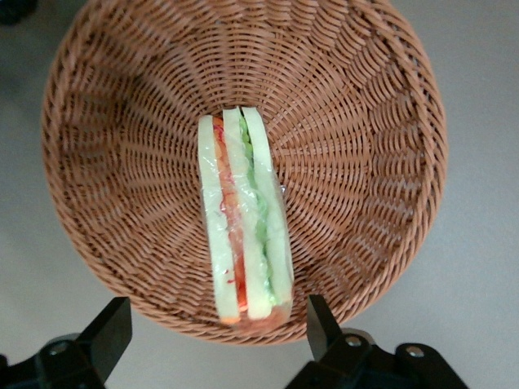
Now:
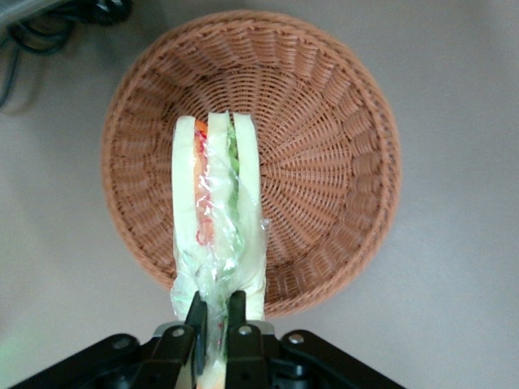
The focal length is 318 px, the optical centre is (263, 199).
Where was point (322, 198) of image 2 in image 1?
[343, 172]
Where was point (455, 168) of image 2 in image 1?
[500, 90]
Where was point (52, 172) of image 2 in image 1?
[6, 226]
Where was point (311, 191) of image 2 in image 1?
[327, 167]
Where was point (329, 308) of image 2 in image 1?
[380, 301]
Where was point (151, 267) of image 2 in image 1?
[154, 313]
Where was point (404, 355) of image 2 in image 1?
[483, 333]
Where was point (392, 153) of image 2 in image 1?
[427, 88]
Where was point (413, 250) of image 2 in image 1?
[467, 207]
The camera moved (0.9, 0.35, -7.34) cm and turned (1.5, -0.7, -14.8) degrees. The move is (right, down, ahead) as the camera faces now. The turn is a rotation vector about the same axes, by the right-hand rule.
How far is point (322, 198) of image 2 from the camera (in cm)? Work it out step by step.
Match in image 1: (343, 172)
Lens distortion: small
With the camera's turn undone = (343, 172) rotated by (-1.5, 0.7, 14.8) degrees = (350, 202)
Shift in x = 350 - 322 = 28 px
Pixels from centre = 350 - 263 = 87 px
Depth = (focal length × move right - pixels from centre × move ahead) / shift = (318 × 0.9 - 87 × (-7.34)) / 28 = (286.2 - (-638.58)) / 28 = 924.78 / 28 = 33.0 cm
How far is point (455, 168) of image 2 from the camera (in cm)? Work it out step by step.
Match in image 1: (500, 90)
Lens distortion: small
With the camera's turn undone = (500, 90) rotated by (-1.5, 0.7, 14.8) degrees = (524, 163)
Shift in x = 524 - 455 = 69 px
Pixels from centre = 524 - 263 = 261 px
Depth = (focal length × move right - pixels from centre × move ahead) / shift = (318 × 0.9 - 261 × (-7.34)) / 69 = (286.2 - (-1915.74)) / 69 = 2201.94 / 69 = 31.9 cm
